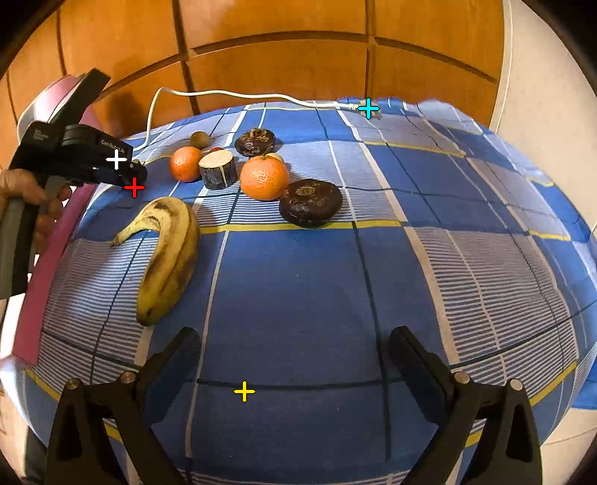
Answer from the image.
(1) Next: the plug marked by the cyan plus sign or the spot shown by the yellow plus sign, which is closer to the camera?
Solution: The spot shown by the yellow plus sign.
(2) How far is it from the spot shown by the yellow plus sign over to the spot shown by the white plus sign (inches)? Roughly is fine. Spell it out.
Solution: Nine inches.
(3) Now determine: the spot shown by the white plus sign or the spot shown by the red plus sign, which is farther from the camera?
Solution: The spot shown by the red plus sign.
